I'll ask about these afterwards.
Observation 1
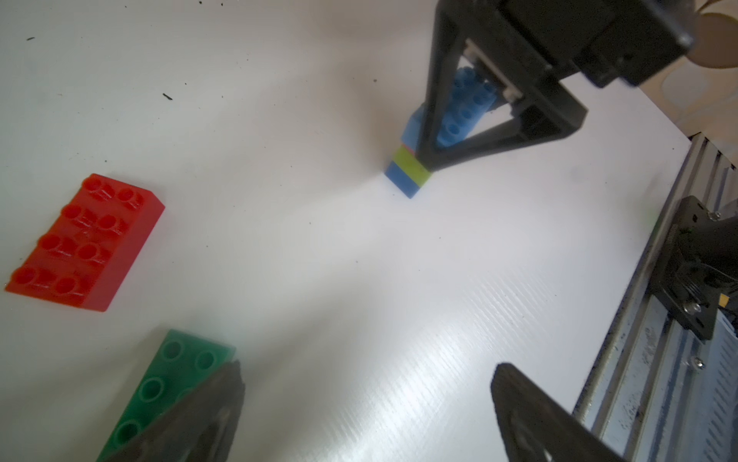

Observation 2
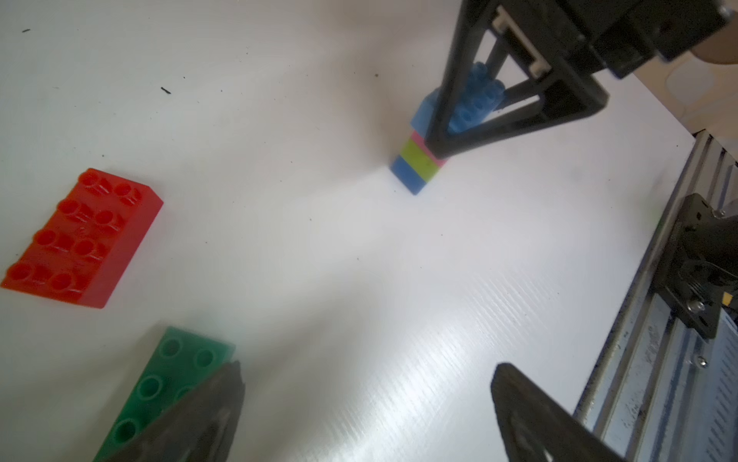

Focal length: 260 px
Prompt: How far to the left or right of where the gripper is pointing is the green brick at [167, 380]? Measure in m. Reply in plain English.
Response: From here, 0.093m left.

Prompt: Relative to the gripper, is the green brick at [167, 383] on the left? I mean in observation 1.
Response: Yep.

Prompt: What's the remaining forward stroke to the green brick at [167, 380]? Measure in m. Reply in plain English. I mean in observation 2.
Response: 0.015m.

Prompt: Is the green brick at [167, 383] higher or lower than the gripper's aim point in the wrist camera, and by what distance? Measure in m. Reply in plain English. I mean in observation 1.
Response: Around 0.027m down, I think.

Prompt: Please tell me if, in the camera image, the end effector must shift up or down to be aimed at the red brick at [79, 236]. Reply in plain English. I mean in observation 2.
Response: The gripper should go up.

